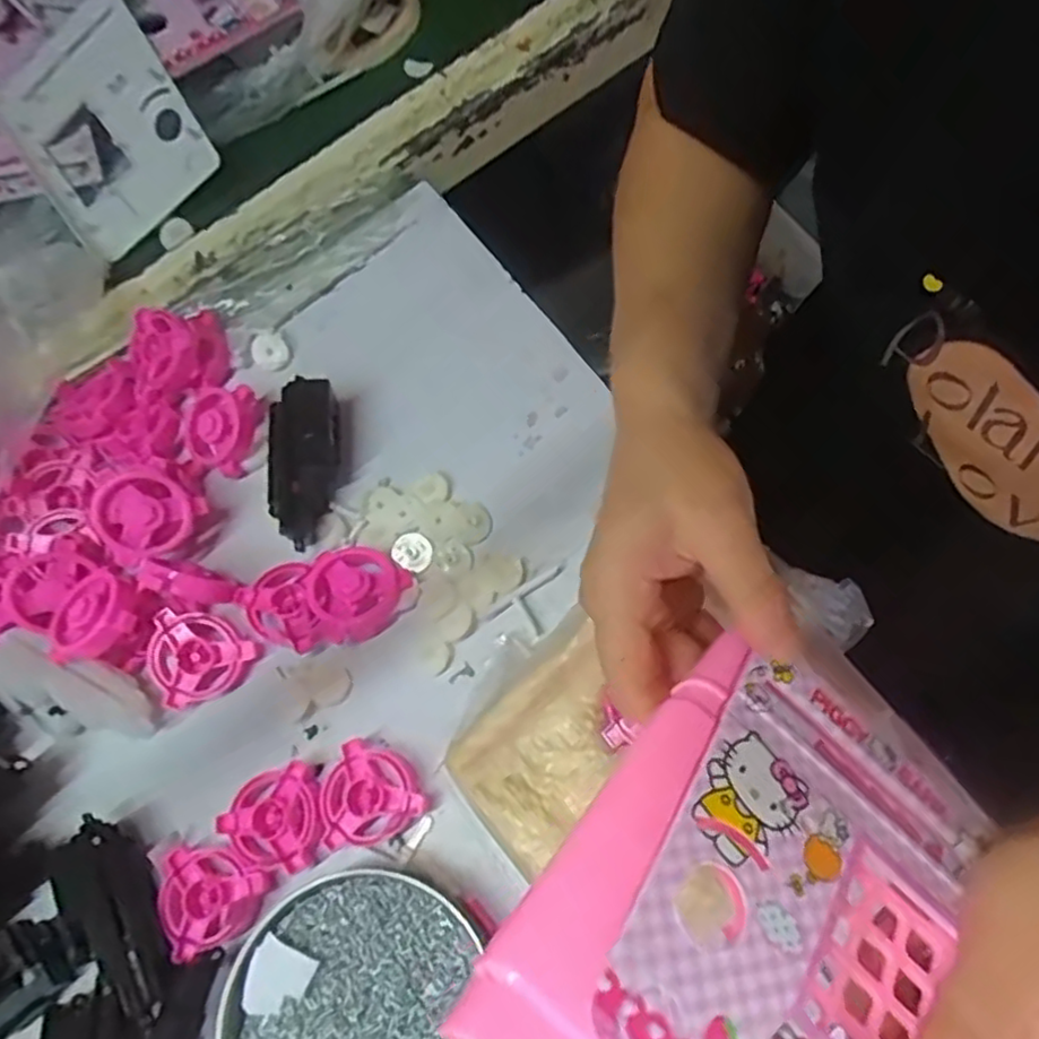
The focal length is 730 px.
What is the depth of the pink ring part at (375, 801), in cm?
38.7
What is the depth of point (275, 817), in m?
0.383
